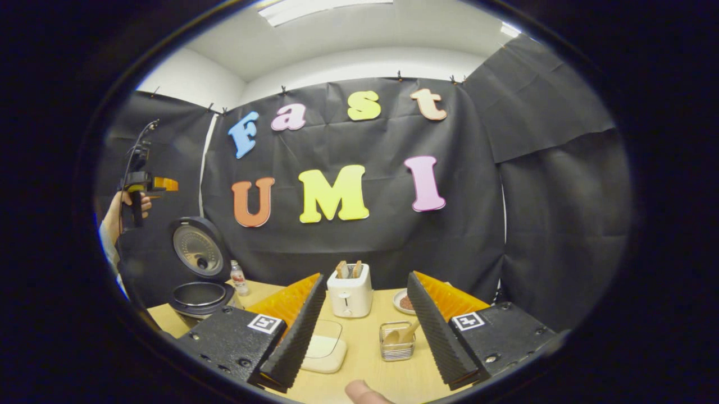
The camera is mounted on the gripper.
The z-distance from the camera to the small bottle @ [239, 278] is 61cm.
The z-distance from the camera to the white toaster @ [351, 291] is 50cm.
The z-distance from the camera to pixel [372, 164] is 90cm.
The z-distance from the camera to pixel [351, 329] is 44cm.
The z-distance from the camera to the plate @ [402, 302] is 58cm.
